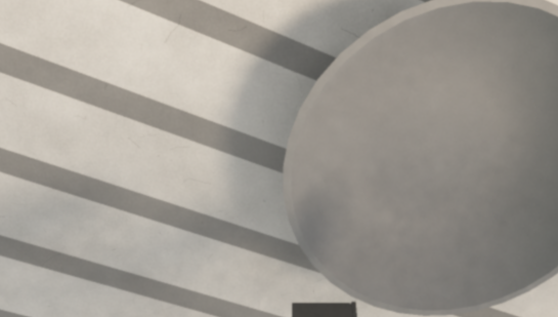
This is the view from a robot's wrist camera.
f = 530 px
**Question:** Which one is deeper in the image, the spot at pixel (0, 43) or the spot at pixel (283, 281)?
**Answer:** spot at pixel (283, 281)

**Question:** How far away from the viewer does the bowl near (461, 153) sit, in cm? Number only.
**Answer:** 22.5

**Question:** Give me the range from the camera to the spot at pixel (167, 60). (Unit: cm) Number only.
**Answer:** 21.2

